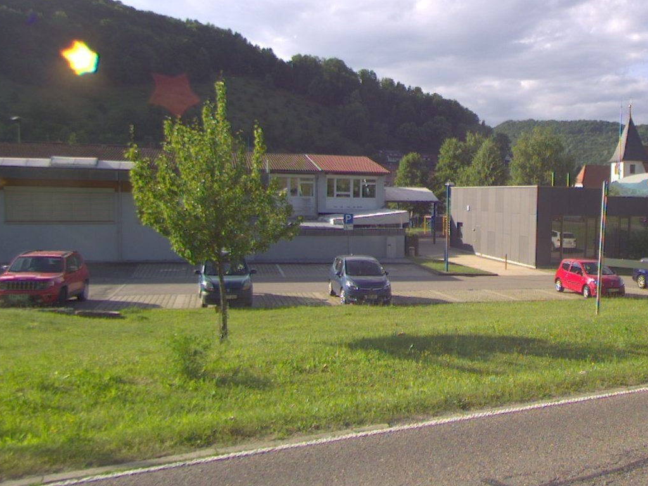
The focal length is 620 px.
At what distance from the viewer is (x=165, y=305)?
20220mm

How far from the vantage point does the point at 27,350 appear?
34.8ft

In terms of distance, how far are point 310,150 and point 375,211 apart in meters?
16.0

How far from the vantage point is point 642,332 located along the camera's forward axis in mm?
10099

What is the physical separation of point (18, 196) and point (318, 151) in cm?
3227

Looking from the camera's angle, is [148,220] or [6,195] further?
[6,195]

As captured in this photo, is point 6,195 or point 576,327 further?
point 6,195

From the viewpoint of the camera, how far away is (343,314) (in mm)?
18028

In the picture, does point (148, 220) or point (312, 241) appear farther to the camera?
point (312, 241)

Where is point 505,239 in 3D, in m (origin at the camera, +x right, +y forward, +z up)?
(12.24, 40.74, 0.23)

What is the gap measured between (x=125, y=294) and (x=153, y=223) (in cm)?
1278

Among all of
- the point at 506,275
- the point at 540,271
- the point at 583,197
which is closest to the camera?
the point at 506,275

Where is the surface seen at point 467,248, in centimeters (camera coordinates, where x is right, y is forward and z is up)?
(1114, 4759, -40)

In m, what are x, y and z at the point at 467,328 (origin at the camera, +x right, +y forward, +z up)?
(2.61, 11.11, -1.50)

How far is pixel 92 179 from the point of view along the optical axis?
35439mm

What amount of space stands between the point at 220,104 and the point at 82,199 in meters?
25.8

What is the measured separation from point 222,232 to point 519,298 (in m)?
14.0

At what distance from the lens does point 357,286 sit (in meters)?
21.6

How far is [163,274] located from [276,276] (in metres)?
5.19

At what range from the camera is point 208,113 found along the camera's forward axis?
1126 centimetres

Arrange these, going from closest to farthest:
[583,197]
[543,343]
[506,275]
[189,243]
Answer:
[543,343] < [189,243] < [506,275] < [583,197]

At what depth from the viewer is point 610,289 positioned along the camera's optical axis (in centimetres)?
2353

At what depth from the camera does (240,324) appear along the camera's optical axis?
1642cm
